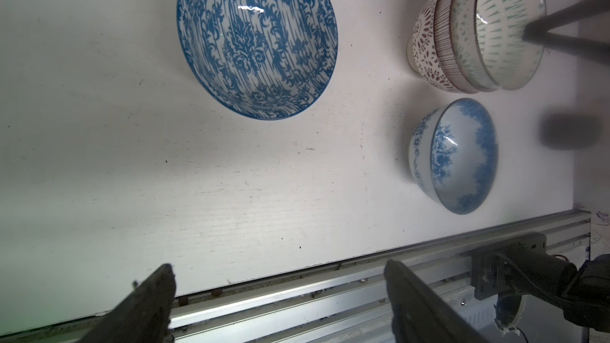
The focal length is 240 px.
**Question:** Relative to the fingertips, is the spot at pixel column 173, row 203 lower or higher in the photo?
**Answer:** Higher.

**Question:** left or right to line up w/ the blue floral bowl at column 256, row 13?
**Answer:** left

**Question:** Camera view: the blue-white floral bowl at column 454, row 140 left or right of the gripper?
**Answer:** right

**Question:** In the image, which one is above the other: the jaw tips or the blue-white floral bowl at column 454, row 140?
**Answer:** The blue-white floral bowl at column 454, row 140.

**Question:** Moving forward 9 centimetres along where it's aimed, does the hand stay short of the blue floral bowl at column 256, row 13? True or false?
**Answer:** True.

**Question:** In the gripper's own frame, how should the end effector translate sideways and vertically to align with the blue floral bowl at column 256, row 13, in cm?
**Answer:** left by 2.4; up by 8.7

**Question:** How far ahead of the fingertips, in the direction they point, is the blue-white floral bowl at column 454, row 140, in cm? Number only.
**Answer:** 20.6

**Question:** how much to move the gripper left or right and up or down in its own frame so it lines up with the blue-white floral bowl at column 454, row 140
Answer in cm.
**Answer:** right by 21.8; down by 4.8

